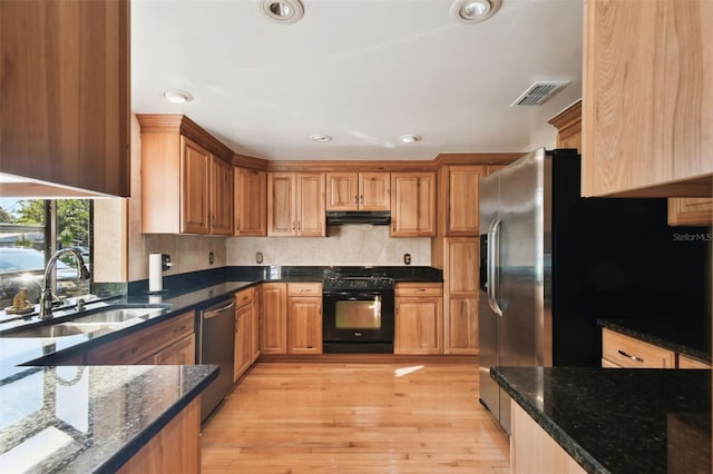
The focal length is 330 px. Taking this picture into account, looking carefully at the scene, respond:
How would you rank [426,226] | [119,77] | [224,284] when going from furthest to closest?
[426,226] → [224,284] → [119,77]

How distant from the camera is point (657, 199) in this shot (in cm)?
191

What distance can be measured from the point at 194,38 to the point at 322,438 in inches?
99.7

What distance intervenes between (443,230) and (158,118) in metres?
2.94

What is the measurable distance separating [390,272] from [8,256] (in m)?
3.49

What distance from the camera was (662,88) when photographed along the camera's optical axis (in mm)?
531

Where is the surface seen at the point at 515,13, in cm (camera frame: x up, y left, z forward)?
(98, -70, 147)

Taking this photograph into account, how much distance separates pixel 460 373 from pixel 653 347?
2.23 metres

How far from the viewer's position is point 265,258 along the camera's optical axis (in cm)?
440

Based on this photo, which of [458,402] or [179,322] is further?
[458,402]

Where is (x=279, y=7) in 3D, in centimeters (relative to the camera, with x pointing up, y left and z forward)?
(98, 33, 142)

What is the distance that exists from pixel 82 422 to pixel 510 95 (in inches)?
103

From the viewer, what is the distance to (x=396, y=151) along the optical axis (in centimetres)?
368

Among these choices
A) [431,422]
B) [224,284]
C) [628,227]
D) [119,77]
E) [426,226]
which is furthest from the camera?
[426,226]

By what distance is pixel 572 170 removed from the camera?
6.42 feet

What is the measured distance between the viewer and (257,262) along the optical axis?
4375mm

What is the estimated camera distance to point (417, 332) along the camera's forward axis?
3812 millimetres

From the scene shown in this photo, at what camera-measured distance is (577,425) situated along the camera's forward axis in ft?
2.44

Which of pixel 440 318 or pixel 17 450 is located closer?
pixel 17 450

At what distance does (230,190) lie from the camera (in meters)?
3.66

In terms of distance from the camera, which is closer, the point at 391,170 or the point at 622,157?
the point at 622,157

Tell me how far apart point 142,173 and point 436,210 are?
3.03 m

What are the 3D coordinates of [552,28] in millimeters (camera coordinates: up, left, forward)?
(978, -915, 1566)
